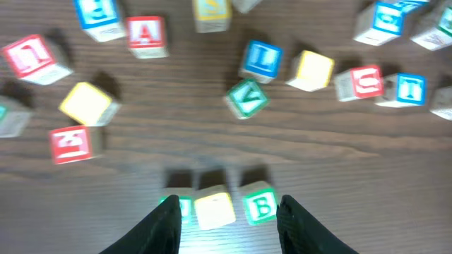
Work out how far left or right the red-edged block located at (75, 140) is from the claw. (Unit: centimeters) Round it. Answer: 13 cm left.
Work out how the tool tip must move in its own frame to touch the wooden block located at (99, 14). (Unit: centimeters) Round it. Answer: 11 cm left; 7 cm up; 15 cm forward.
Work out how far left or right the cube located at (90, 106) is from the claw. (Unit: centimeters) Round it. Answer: 12 cm left.
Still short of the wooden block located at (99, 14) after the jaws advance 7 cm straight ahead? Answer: Yes.
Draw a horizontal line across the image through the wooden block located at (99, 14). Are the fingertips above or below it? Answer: Below.
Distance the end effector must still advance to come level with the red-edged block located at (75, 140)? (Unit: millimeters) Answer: Approximately 101 mm.
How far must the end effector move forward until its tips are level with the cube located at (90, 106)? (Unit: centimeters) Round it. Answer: Approximately 12 cm.
